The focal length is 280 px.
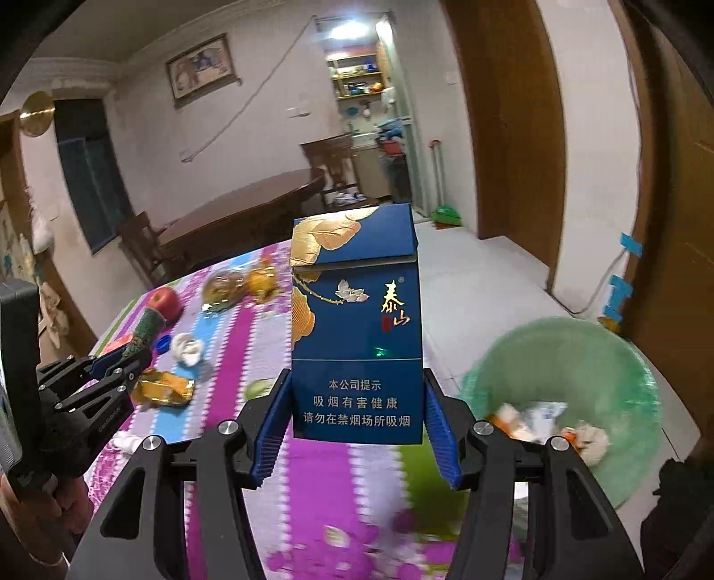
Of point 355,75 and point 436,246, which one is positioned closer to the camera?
point 436,246

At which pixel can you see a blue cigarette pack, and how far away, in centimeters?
[356, 326], 10.6 centimeters

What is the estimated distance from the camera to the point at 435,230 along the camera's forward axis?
2.358 meters

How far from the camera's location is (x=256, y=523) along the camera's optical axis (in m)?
0.159

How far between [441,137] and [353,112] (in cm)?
171.8

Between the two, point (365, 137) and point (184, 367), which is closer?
point (184, 367)

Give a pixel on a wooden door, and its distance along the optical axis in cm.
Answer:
(513,112), 129.4 cm

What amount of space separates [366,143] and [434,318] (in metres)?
2.519

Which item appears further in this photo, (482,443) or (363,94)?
(363,94)

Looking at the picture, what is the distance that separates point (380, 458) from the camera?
0.197m

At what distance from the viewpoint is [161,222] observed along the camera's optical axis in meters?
2.071

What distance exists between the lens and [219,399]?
0.281m

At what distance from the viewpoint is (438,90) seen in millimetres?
1727

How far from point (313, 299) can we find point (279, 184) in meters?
1.651

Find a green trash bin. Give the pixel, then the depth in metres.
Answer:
(580, 357), 0.274 metres

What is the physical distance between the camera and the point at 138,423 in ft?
0.853

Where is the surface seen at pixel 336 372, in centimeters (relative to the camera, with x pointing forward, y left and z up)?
(10.5, 0.8, -2.7)

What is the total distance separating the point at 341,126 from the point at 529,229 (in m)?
1.725

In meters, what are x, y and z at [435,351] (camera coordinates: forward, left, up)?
(1.268, -0.373, -0.227)

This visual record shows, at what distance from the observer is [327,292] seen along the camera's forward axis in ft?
0.361

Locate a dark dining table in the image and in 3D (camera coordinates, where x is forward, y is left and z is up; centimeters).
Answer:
[241,219], at (116.4, 54.3, 39.7)
